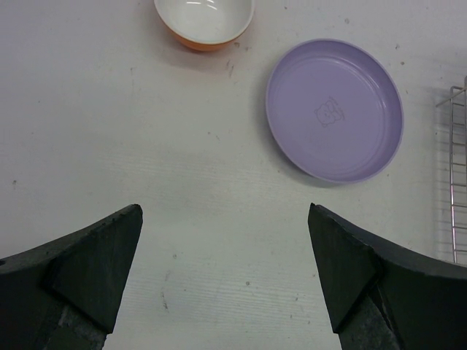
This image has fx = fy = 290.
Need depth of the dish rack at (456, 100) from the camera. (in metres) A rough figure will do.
0.44
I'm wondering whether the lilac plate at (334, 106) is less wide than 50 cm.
yes
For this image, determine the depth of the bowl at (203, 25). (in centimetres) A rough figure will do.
37
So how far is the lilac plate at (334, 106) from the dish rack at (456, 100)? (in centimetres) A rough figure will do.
22
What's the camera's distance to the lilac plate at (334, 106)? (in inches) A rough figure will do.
16
